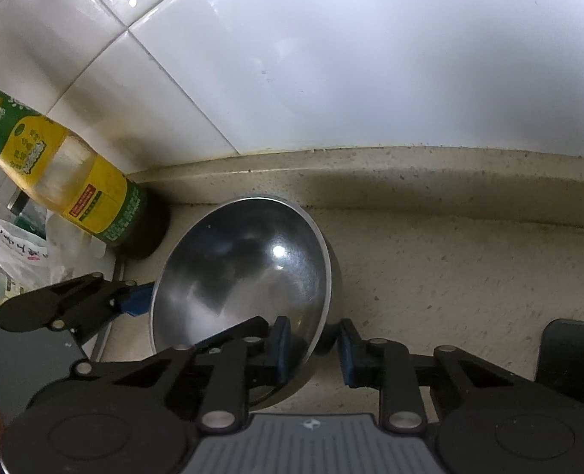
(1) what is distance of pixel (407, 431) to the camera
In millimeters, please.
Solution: Close to 50 mm.
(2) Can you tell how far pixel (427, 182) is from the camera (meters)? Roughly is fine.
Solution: The camera is 0.16 m from pixel (427, 182).
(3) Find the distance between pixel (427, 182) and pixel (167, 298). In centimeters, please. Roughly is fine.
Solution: Close to 16 cm.
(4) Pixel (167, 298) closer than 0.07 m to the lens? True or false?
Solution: false
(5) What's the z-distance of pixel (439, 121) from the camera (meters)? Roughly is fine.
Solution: Looks like 0.13 m.
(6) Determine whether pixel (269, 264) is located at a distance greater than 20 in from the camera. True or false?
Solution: false
